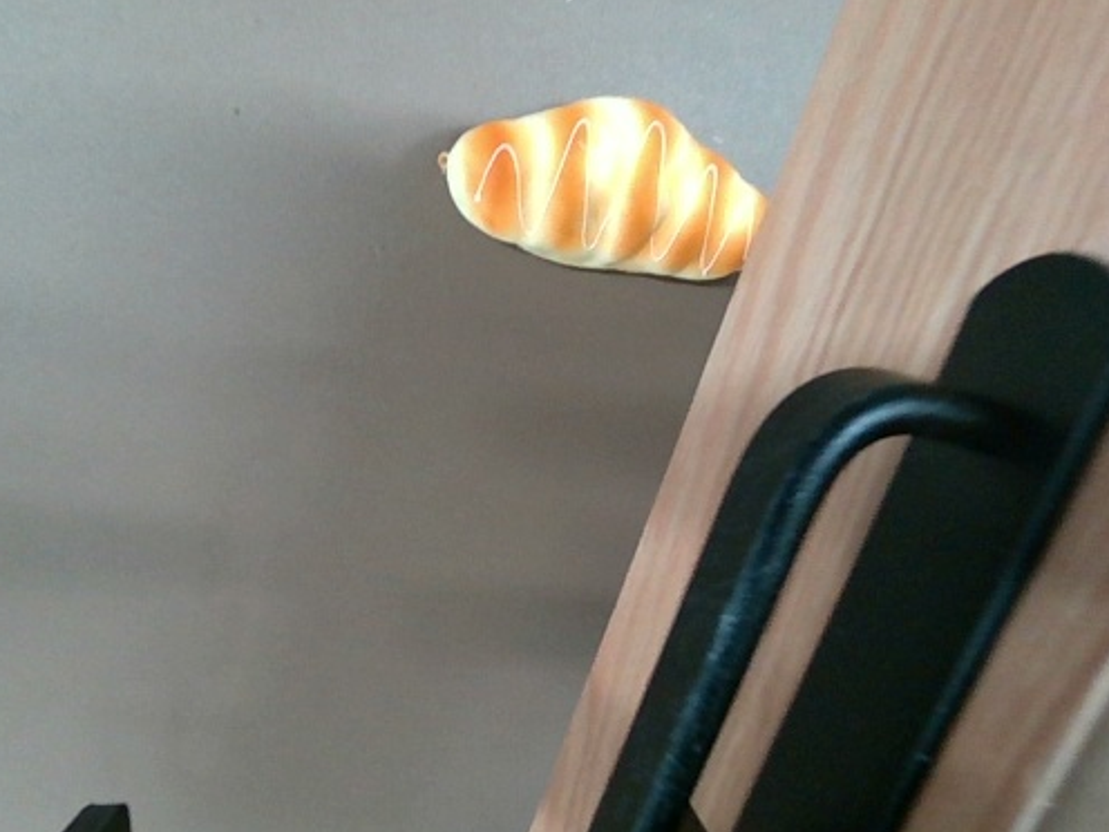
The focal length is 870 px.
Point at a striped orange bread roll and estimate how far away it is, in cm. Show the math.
Pixel: (595, 182)
Endpoints: (593, 268), (613, 97)
Apparent span = sqrt((613 - 593)^2 + (268 - 97)^2) = 172 px
Actual span: about 6.2 cm
Distance from the camera = focal length * actual span / apparent span = 870 * 6.2 / 172 = 31.4 cm
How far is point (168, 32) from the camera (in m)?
0.31
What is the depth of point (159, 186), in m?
0.33
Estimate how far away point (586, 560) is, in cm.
40.3
